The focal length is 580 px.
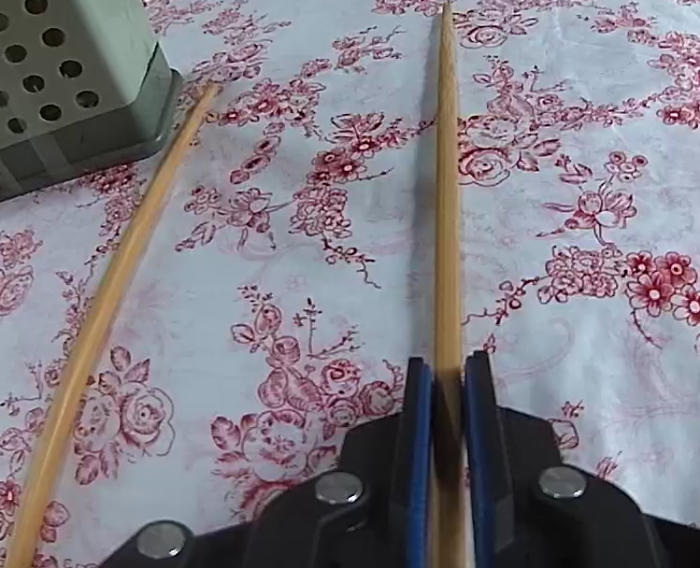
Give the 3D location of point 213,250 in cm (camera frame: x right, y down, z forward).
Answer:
(-4.2, -1.0, 17.2)

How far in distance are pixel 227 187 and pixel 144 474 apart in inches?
3.82

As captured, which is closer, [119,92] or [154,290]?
[154,290]

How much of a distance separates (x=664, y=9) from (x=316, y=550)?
0.252 m

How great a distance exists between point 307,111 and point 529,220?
0.095 meters

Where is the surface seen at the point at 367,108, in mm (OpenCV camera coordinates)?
(5, -62, 198)

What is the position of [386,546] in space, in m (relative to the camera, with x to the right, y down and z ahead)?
(0.004, 0.037, 0.075)

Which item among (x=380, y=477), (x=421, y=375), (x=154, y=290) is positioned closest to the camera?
(x=380, y=477)

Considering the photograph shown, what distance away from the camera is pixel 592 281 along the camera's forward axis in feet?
0.450

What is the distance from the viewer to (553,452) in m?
0.089

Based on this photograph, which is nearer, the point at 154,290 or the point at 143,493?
the point at 143,493

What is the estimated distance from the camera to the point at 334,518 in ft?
0.253

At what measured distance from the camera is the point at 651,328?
125 millimetres

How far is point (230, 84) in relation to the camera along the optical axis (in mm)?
227

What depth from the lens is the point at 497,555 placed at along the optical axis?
0.071m

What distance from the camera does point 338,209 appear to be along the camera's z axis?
0.171m

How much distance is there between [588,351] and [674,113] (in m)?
0.101

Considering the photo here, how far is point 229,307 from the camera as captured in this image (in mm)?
158

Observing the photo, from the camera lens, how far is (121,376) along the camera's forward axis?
5.99 inches

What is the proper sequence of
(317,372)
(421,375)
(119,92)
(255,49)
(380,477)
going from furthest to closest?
(255,49), (119,92), (317,372), (421,375), (380,477)

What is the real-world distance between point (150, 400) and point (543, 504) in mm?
107

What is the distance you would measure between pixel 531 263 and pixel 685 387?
0.052 m
